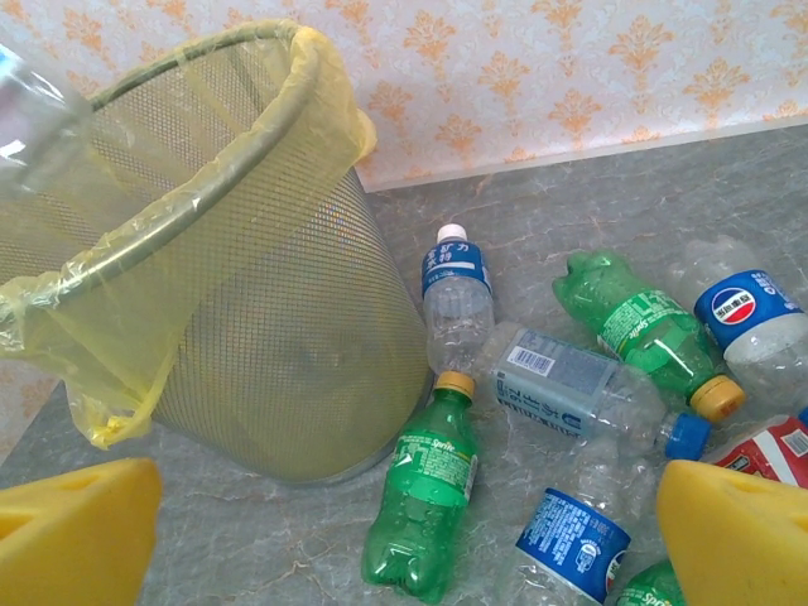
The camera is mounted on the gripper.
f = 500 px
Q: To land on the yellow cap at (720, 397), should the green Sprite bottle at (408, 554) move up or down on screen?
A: Up.
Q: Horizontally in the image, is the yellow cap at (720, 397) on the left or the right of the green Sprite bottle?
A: Right.
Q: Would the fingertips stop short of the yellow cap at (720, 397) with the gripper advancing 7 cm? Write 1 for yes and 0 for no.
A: 1
